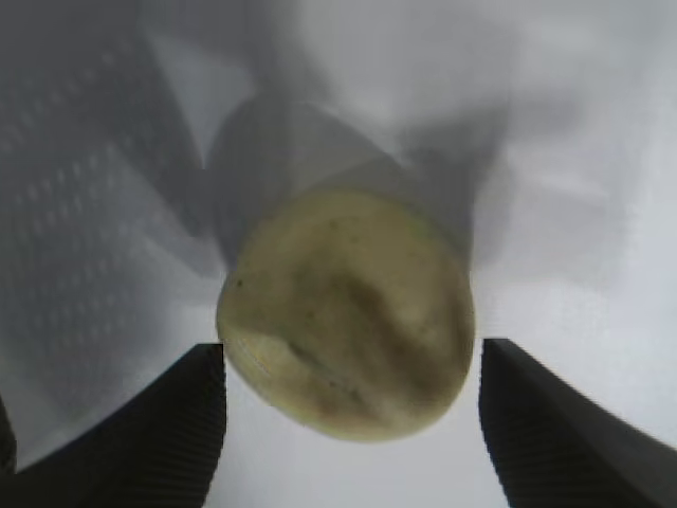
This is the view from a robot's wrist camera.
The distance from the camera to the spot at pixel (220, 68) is 6 inches.
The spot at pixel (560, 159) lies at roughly 6 inches from the camera.
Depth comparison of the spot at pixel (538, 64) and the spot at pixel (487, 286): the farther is the spot at pixel (487, 286).
